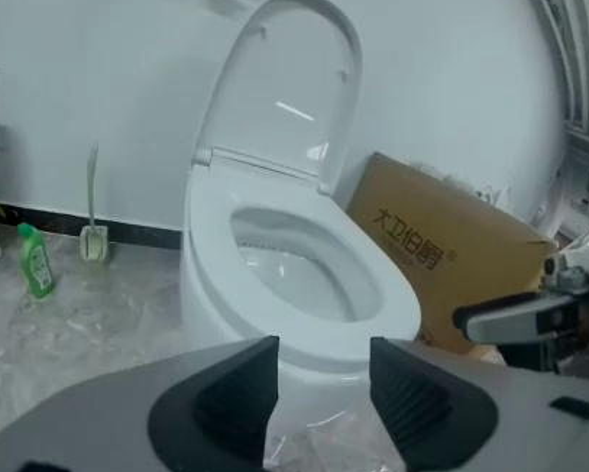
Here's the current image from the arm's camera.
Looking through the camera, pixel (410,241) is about 70.4 cm away.
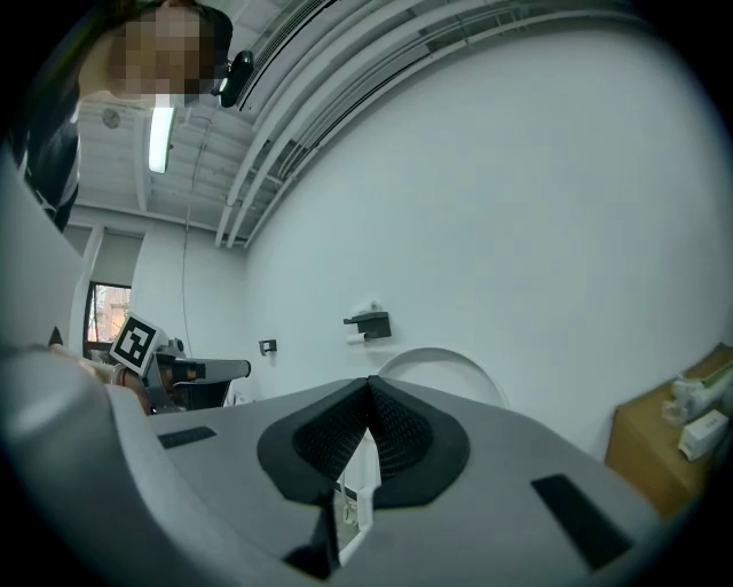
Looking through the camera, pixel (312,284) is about 106.0 cm away.
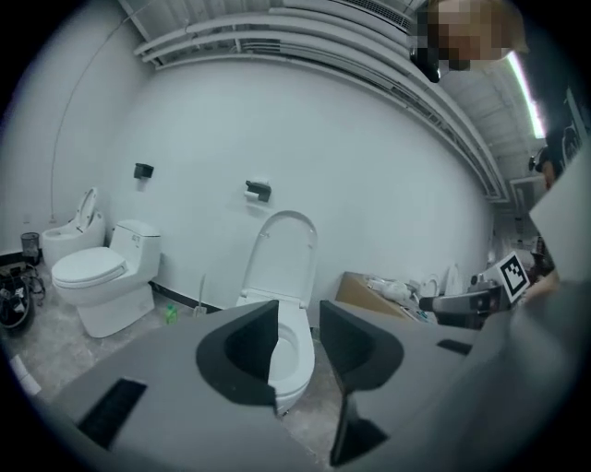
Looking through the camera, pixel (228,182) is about 93.8 cm away.
